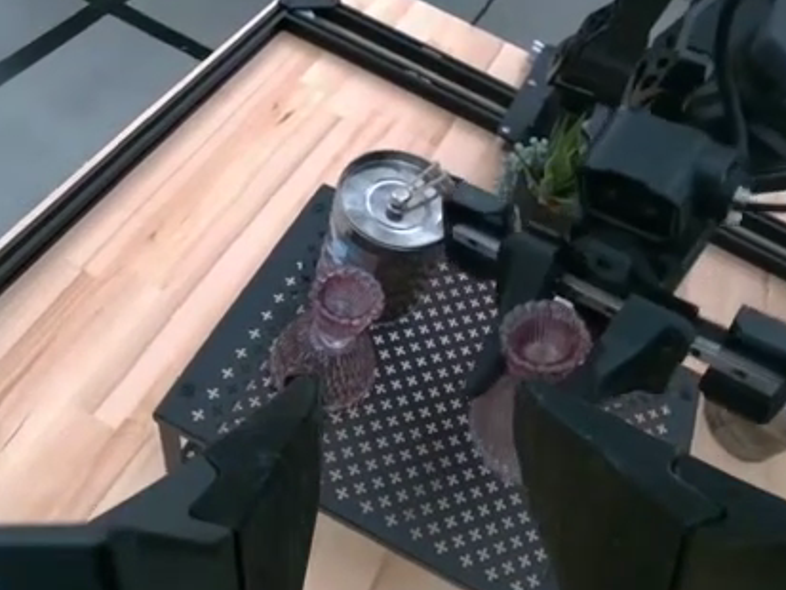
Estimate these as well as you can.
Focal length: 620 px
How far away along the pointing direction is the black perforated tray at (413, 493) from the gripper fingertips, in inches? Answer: 8.2 inches more.
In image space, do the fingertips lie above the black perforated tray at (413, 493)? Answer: Yes.
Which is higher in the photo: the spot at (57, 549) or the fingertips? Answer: The fingertips are higher in the photo.
